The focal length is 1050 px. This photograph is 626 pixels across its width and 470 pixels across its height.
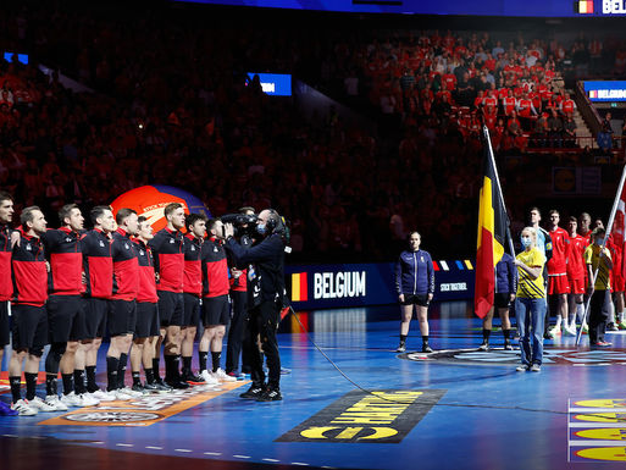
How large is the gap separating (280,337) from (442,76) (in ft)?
68.8

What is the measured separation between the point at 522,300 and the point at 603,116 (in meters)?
25.9

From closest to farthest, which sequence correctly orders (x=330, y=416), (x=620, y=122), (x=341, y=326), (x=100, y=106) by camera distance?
(x=330, y=416), (x=341, y=326), (x=100, y=106), (x=620, y=122)

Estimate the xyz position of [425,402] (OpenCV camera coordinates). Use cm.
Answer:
(128, 191, 1214)

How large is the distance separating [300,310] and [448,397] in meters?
13.9

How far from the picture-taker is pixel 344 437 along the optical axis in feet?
32.5

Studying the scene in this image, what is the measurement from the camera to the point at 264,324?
41.4 feet

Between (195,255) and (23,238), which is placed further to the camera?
(195,255)

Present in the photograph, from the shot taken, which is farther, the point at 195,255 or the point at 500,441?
the point at 195,255

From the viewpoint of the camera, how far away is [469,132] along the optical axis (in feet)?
117

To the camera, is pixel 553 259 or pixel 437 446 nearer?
pixel 437 446

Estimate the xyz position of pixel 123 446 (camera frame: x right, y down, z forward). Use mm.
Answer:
(-1715, 1916, 9494)

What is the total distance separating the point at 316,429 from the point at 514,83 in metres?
30.9

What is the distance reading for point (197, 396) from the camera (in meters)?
12.8

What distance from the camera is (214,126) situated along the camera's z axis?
2934 centimetres

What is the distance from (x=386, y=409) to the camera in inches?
457

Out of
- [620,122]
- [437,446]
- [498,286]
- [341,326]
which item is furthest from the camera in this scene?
[620,122]

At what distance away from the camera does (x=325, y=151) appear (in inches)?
1232

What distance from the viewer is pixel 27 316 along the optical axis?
11277 mm

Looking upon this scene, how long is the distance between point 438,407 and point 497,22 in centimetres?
3332

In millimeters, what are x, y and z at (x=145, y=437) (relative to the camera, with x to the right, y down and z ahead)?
(-1584, 1921, 9930)

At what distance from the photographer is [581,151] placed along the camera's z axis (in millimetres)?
34084

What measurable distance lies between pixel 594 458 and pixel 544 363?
283 inches
